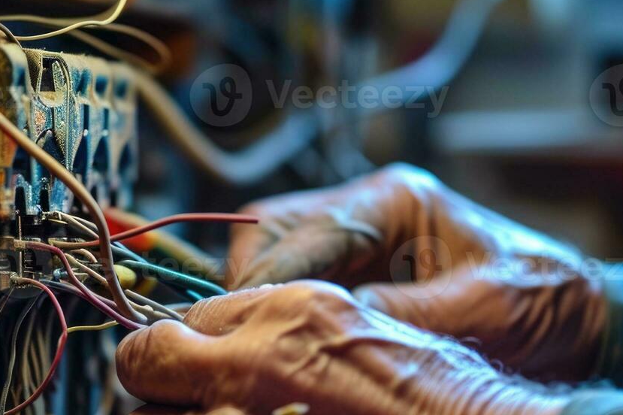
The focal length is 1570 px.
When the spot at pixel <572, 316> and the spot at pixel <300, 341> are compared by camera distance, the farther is the spot at pixel <572, 316>.
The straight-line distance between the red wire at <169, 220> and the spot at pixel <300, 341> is 0.100 metres.
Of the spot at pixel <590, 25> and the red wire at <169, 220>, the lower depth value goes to the red wire at <169, 220>.
